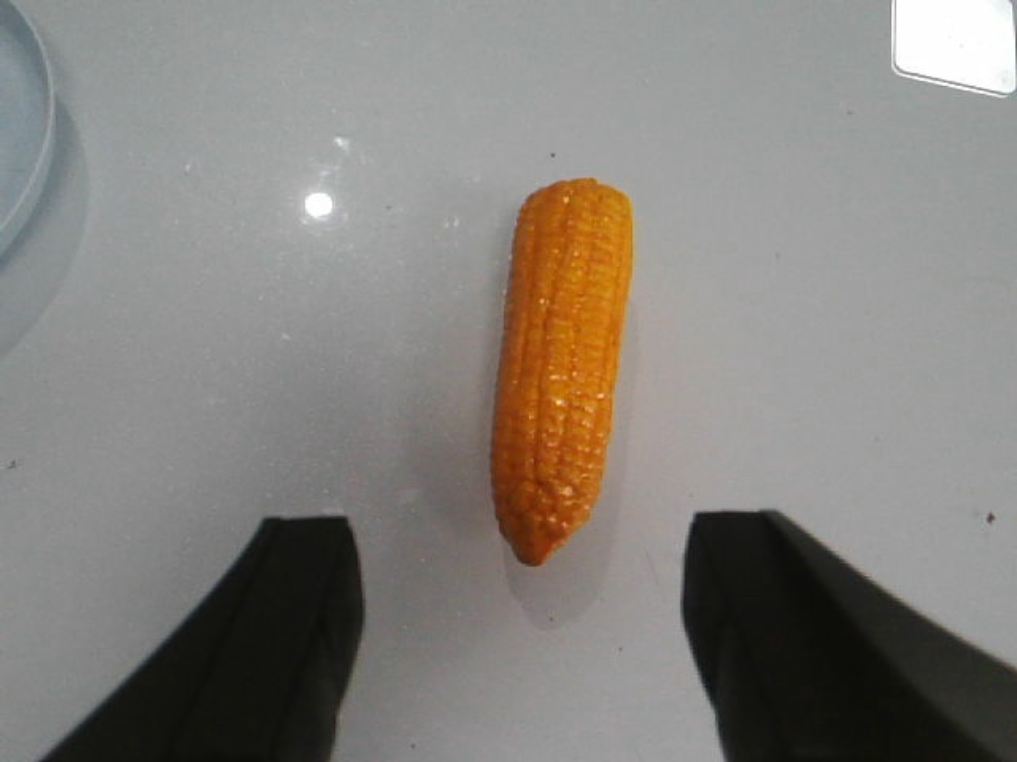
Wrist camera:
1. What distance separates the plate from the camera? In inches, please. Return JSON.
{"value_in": 12.6}
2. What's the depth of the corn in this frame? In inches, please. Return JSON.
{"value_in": 10.2}
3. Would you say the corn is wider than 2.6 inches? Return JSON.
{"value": false}
